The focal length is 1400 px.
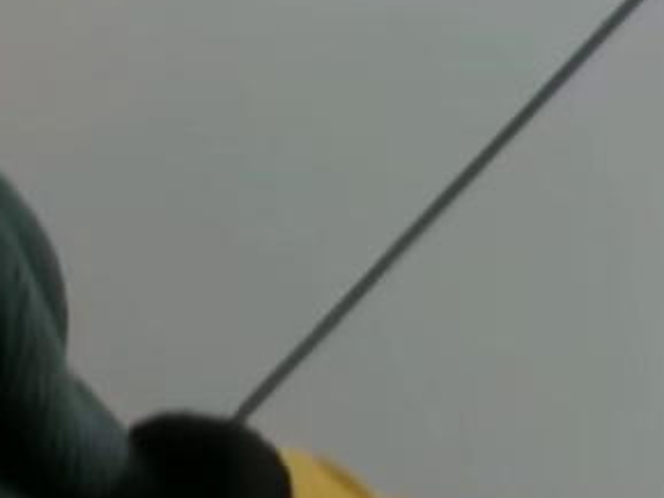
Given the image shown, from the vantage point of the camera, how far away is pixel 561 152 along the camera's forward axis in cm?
40.0

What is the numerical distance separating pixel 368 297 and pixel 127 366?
2.66 inches

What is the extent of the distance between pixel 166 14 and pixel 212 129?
32mm

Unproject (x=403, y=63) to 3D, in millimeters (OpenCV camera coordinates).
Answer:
(20, -51, 386)

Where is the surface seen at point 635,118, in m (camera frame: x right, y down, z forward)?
(0.089, -0.038, 0.410)

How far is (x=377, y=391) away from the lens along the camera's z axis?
37.0 cm

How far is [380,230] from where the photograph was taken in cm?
37.6

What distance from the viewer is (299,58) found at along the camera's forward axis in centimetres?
37.6

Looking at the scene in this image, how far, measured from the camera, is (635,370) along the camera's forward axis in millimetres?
403

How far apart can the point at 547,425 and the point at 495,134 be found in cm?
8.4

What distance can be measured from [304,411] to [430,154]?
0.263 ft

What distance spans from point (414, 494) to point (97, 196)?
11.4 centimetres

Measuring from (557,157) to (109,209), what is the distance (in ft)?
0.426

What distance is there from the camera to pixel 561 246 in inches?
15.62

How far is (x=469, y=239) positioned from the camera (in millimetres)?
386

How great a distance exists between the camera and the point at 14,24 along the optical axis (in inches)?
13.86

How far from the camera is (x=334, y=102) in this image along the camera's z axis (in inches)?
14.85

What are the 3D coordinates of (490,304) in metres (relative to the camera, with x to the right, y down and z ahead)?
(0.044, 0.015, 0.386)
